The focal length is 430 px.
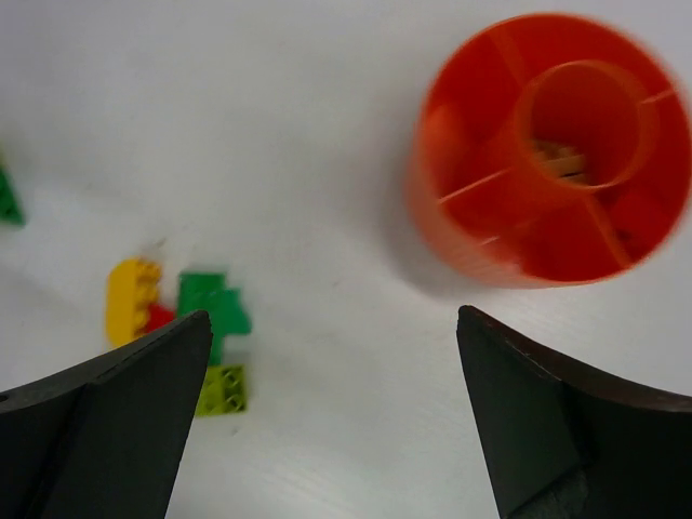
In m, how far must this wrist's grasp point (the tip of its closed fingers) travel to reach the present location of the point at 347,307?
0.156

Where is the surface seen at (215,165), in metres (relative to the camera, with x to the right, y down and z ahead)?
(-0.098, -0.071, 0.315)

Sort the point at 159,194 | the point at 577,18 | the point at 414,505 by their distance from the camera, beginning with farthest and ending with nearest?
the point at 159,194
the point at 414,505
the point at 577,18

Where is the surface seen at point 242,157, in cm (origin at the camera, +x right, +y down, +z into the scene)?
(-7.8, -7.8, 31.6)

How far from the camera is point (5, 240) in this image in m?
0.308

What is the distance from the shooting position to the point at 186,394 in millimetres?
126

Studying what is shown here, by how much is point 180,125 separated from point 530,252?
0.265 meters

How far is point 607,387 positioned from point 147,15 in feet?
1.269

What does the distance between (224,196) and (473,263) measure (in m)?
0.184

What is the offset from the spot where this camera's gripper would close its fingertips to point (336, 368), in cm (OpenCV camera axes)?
(-0.3, 5.5, 15.1)

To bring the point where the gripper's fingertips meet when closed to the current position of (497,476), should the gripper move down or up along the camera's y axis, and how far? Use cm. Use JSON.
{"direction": "down", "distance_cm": 3.6}

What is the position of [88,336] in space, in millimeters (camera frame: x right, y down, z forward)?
(-185, 53, 301)

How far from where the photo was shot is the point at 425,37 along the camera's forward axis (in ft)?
1.074

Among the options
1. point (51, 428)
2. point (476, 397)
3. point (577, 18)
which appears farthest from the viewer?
point (577, 18)

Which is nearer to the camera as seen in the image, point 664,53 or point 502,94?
point 502,94

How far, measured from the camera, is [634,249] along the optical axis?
21.6 cm

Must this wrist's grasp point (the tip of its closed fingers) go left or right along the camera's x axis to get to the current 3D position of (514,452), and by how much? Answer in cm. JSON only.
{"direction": "right", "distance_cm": 4.4}

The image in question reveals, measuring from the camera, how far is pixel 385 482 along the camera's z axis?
11.51 inches

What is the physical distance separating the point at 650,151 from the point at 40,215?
1.317 feet

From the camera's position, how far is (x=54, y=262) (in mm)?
307

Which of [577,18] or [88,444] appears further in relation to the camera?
[577,18]

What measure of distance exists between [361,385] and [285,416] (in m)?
0.057

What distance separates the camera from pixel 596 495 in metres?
0.069

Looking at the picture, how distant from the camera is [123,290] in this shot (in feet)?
0.903

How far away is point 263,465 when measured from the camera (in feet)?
0.961

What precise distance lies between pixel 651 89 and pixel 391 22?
0.617 ft

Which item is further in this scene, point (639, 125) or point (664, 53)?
point (664, 53)
